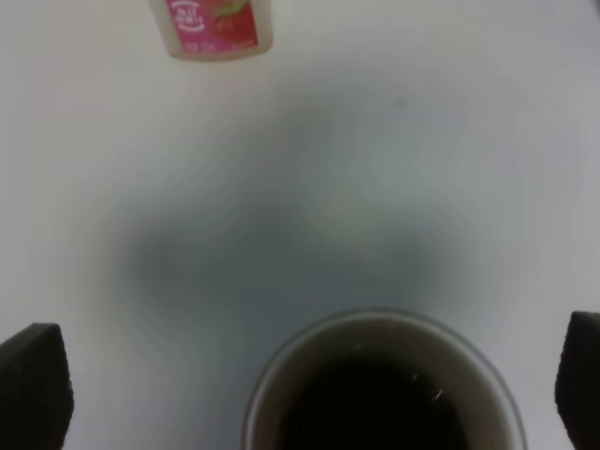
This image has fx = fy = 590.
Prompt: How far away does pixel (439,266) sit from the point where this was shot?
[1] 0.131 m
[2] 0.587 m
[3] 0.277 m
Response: [3]

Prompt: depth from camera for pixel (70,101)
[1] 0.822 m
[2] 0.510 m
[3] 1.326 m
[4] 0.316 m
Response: [4]

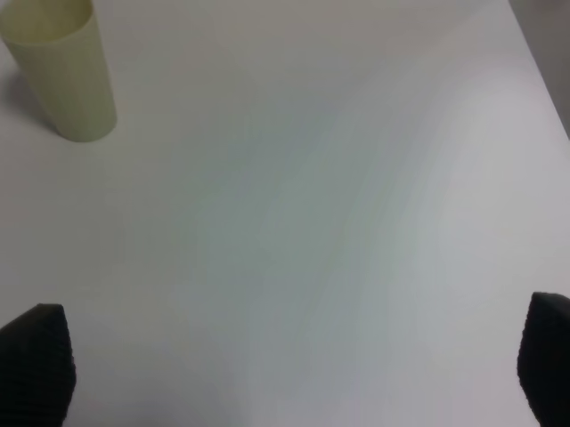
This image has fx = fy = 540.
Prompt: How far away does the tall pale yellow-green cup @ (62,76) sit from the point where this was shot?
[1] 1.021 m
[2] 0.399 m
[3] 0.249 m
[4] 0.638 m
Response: [2]

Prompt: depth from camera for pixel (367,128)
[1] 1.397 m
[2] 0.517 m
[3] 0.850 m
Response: [2]

